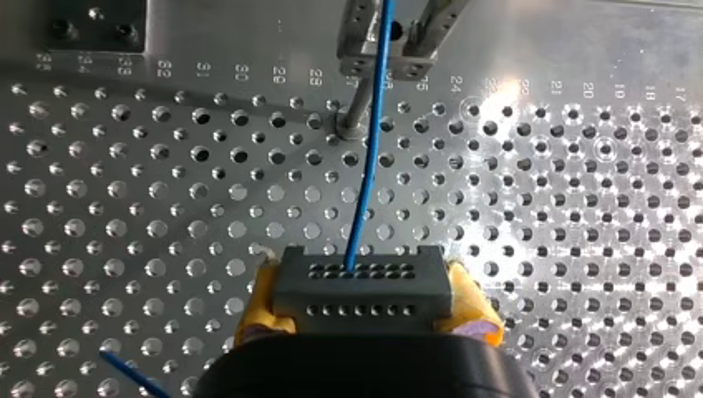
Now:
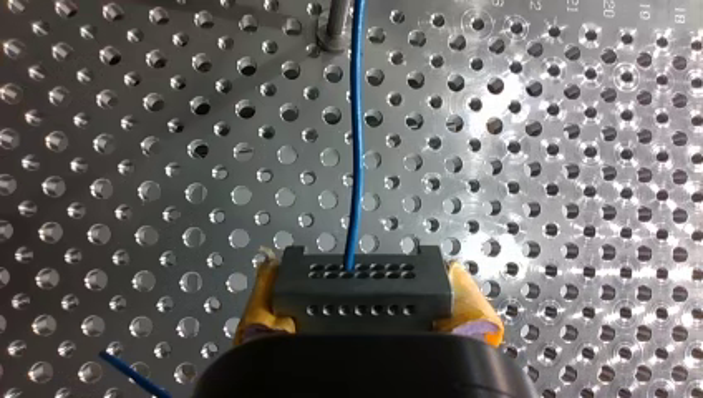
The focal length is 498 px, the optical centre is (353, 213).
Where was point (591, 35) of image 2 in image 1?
[573, 114]
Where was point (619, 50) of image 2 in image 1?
[599, 126]
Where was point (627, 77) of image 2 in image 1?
[605, 149]
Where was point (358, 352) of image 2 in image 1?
on the gripper
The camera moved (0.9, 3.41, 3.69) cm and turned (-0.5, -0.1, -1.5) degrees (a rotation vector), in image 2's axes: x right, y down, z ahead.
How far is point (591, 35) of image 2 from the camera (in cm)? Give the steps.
Match in image 1: (573, 114)
Lens distortion: small
Without the rotation = (573, 114) rotated by (0.5, 0.1, 1.5) degrees = (577, 115)
Shift in y = 115 - 35 = 80 px
Pixels from centre = 115 - 213 = -98 px
Depth = (focal length * move down - pixels from centre * move ahead) / shift = (498 * 3.41 - (-98) * 3.69) / 80 = (1698.18 - (-361.62)) / 80 = 2059.8 / 80 = 25.7 cm
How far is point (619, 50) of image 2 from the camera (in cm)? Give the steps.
Match in image 1: (599, 126)
Lens distortion: small
Without the rotation = (599, 126) rotated by (0.5, 0.1, 1.5) degrees = (603, 128)
Shift in y = 128 - 50 = 78 px
Pixels from centre = 128 - 213 = -85 px
Depth = (focal length * move down - pixels from centre * move ahead) / shift = (498 * 3.41 - (-85) * 3.69) / 78 = (1698.18 - (-313.65)) / 78 = 2011.83 / 78 = 25.8 cm
